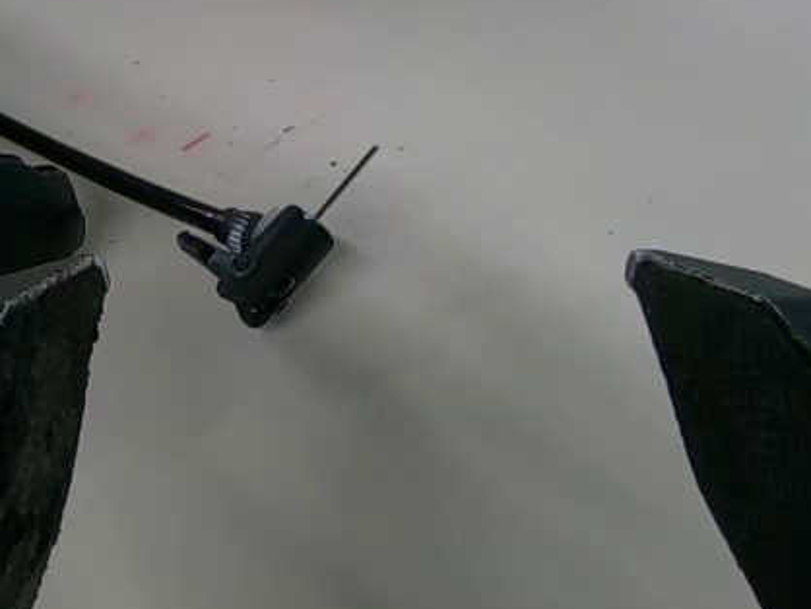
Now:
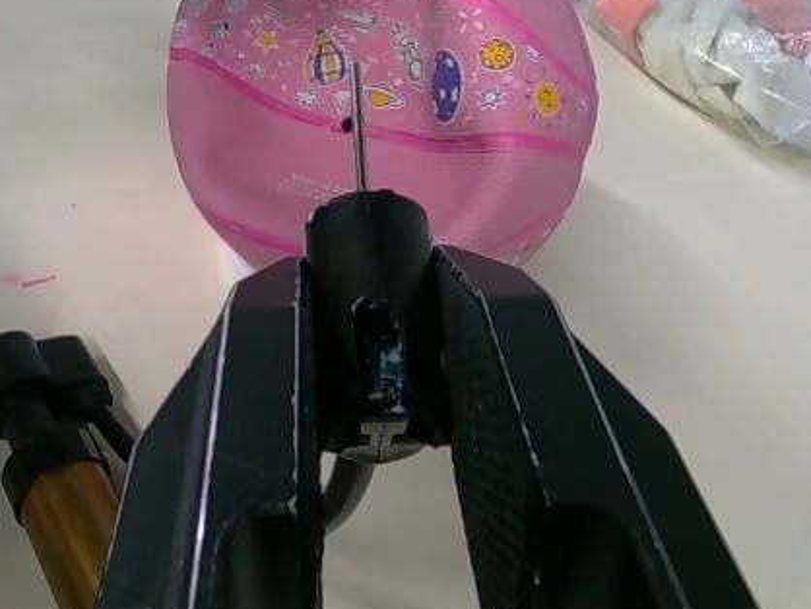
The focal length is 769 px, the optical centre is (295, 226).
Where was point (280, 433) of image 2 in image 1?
on the gripper
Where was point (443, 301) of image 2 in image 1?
on the gripper
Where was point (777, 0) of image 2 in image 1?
out of view
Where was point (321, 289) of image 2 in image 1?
on the gripper
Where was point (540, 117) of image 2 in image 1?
out of view
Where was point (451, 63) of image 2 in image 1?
out of view
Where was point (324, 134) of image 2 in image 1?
out of view
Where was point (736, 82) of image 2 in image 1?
out of view
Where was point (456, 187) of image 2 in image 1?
out of view
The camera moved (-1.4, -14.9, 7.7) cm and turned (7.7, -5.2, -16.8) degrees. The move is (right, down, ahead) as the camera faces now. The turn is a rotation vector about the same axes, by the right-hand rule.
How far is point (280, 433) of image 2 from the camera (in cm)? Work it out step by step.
Match in image 1: it moves with the camera, so can't triangulate
Estimated depth ≈ 6.4 cm
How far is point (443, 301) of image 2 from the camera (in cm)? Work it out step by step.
Match in image 1: it moves with the camera, so can't triangulate
Estimated depth ≈ 9.1 cm
